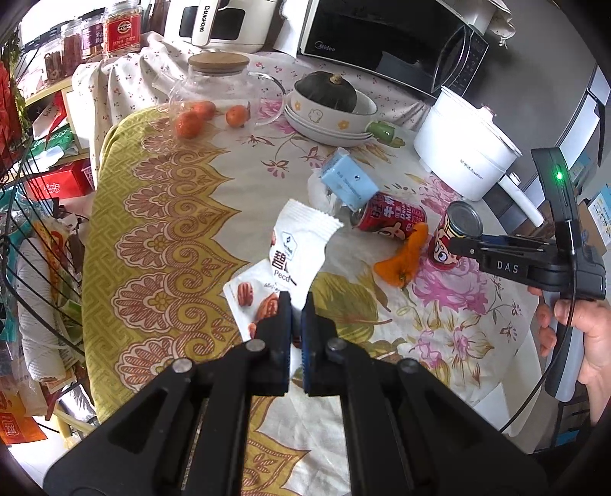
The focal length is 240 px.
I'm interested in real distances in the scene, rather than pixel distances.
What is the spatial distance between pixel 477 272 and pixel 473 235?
150 mm

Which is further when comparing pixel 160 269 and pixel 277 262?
pixel 160 269

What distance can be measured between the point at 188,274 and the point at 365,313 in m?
0.171

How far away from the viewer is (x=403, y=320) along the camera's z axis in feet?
0.723

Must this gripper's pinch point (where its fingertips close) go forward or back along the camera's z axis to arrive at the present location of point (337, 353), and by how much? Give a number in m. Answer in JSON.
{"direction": "back", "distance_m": 0.062}

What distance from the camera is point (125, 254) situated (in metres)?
0.184

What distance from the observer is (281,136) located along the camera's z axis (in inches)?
13.82

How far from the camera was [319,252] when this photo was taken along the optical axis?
0.364 feet

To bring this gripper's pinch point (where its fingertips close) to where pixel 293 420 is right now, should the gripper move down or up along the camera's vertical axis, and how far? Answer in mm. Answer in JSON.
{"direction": "down", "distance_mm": 107}

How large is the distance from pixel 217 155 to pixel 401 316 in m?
0.299

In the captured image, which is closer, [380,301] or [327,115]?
[380,301]

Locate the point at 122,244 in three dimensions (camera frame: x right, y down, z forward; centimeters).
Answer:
(-17.3, 0.5, 18.8)

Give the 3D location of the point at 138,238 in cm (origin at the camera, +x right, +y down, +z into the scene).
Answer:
(-15.7, -0.1, 19.6)

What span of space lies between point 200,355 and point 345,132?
0.346 m

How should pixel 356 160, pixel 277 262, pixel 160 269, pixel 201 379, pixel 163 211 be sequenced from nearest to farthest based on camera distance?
pixel 201 379, pixel 277 262, pixel 160 269, pixel 163 211, pixel 356 160

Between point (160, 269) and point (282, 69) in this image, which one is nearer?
point (160, 269)

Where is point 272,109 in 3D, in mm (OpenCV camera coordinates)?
(-43, -248, 396)

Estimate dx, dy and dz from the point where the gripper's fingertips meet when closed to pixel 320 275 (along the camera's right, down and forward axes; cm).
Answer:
(2.5, 0.0, 9.7)

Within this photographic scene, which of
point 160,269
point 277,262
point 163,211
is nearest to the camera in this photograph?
point 277,262

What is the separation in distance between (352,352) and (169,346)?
0.154m

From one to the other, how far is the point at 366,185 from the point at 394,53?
0.384 metres

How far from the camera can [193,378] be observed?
0.057 m

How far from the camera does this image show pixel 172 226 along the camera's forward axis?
21.5 cm

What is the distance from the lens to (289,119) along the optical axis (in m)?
0.355

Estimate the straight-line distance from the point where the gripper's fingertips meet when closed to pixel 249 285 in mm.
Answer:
28

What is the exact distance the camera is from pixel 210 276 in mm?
199

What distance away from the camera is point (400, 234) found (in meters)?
0.257
